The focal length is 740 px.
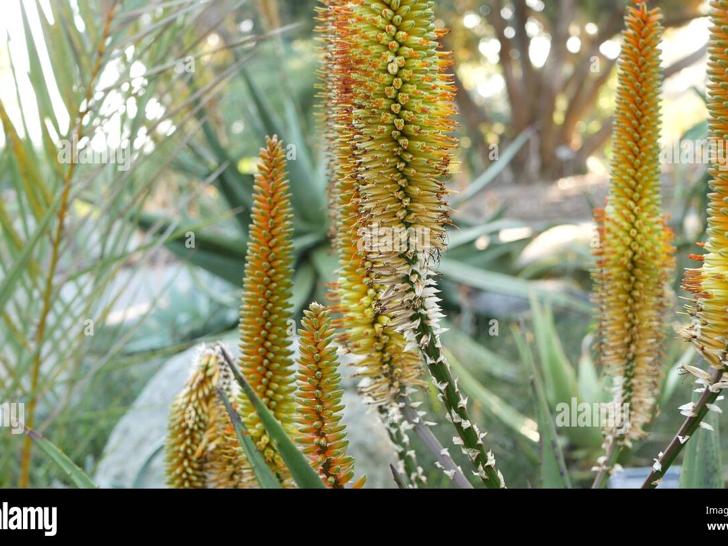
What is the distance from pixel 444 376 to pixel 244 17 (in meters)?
10.3

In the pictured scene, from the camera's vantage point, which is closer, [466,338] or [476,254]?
[466,338]

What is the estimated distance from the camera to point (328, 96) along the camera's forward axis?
2.49 ft

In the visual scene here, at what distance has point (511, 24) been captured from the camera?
11.3 meters

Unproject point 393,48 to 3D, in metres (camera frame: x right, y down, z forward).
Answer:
(0.02, -0.18, 0.58)

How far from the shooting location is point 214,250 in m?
4.01

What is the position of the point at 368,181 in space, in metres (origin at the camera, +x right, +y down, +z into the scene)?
(0.00, -0.07, 0.61)

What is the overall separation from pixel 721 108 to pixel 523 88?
11.4 m

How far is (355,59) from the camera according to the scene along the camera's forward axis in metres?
0.59

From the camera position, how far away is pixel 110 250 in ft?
3.32

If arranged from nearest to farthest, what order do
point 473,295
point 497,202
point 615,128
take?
point 615,128 < point 473,295 < point 497,202

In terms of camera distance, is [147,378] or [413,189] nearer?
[413,189]

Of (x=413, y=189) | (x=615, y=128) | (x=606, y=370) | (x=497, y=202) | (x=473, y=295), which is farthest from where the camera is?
(x=497, y=202)

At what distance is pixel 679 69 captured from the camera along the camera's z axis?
9781 mm

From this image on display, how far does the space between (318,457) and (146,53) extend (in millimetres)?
570

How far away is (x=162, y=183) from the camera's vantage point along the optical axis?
4204 millimetres

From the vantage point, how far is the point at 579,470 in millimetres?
3210

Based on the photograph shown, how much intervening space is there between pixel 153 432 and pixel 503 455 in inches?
57.8

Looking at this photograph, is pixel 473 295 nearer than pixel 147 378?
No

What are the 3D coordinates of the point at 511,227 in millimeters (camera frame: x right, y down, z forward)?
(835, -257, 4161)

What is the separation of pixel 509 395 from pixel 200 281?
2146 millimetres

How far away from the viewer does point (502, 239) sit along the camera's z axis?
207 inches

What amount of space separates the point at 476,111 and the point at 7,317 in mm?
11298
